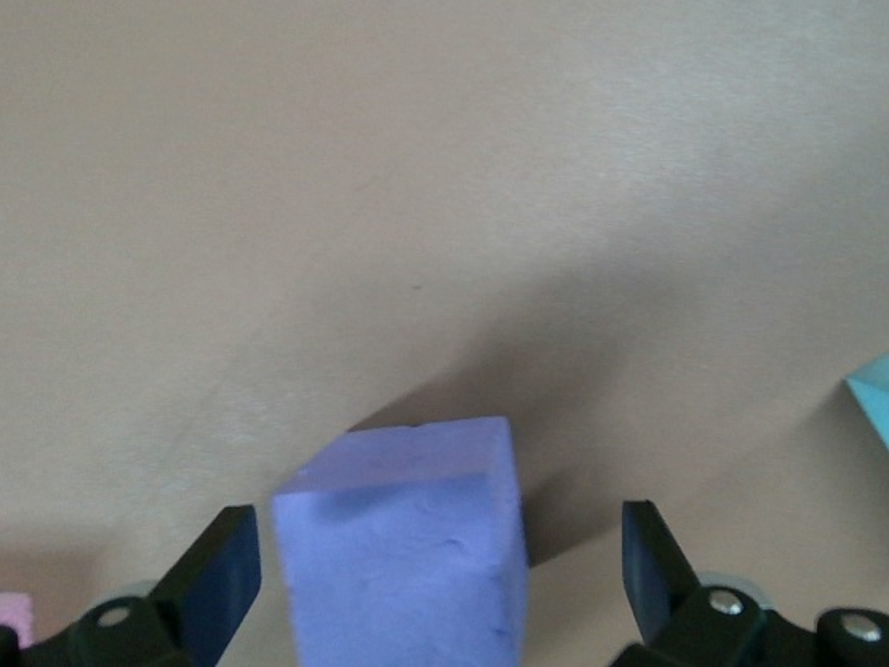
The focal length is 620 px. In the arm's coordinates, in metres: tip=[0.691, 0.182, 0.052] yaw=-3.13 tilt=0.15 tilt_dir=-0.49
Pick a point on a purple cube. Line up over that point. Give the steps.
Purple cube: at (403, 565)
Going straight down, the gripper lands at: (442, 511)
Gap right in the image ≈ -0.010 m
Gap up in the image ≈ -0.013 m
Image right, in the arm's axes = (cos(yaw), sin(yaw)) = (cos(-3.13), sin(-3.13)) = (-1.000, -0.012)
Image up, in the arm's axes = (-sin(yaw), cos(yaw)) = (0.012, -1.000)
Move = gap right · image right + gap up · image up = -0.010 · (-1.000, -0.012) + (-0.013) · (0.012, -1.000) = (0.010, 0.013) m
New position = tip + move = (0.691, 0.182) + (0.010, 0.013) = (0.701, 0.195) m
Distance to move = √(0.010² + 0.013²) = 0.016 m
Already lined up (within 0.02 m)? 0.016 < 0.02, so yes
